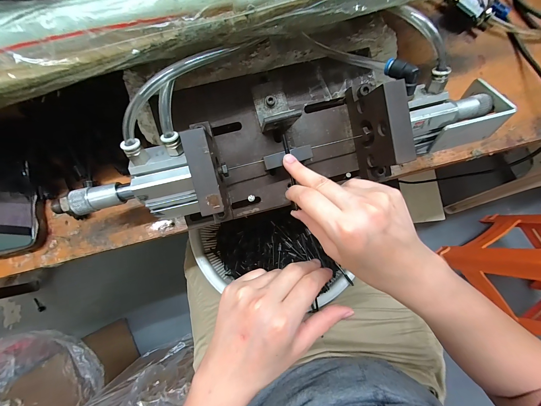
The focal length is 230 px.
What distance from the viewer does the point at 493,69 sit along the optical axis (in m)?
0.33

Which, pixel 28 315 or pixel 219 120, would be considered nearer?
pixel 219 120

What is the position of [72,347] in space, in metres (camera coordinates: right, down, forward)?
(-0.517, 0.377, 0.604)

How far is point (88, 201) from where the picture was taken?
21.3 cm

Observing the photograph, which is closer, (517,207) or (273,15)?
(273,15)

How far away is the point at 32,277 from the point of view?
93.5 cm

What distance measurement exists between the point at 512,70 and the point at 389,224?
1.221ft

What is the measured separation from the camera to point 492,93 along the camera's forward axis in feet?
0.79

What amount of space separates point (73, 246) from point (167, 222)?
0.369 feet

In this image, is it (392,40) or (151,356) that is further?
(151,356)

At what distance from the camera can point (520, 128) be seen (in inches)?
12.54

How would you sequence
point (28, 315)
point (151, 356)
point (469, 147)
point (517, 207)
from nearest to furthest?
point (469, 147) → point (151, 356) → point (28, 315) → point (517, 207)

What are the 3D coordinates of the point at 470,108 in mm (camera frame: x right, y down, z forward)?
(205, -96, 237)

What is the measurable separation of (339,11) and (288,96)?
8.7cm

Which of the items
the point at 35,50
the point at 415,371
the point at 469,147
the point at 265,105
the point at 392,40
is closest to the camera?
the point at 35,50

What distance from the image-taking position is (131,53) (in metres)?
0.17

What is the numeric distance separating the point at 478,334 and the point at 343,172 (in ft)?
0.63

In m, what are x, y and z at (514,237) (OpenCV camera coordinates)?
(1.071, 0.149, 1.016)

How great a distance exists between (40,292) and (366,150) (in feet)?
4.30

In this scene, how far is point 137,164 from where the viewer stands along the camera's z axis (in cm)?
19.6

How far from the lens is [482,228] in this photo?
1.04 m

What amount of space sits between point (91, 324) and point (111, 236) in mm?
882

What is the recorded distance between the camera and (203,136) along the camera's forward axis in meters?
0.19
